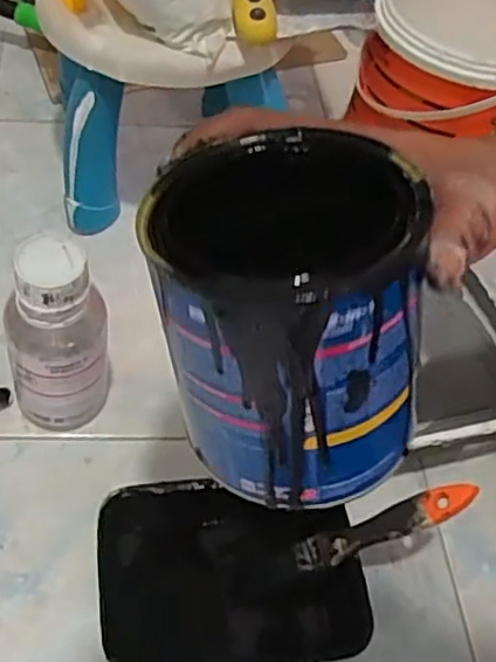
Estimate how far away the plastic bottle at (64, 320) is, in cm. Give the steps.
Endpoints: (51, 234), (61, 431)
True span ≈ 14.6 cm
Span in pixels = √((61 − 51)² + (431 − 234)²) = 197 px
Focal length ≈ 720 px
Distance from the camera = focal length × true span / span in pixels = 720 × 14.6 / 197 = 53.4 cm
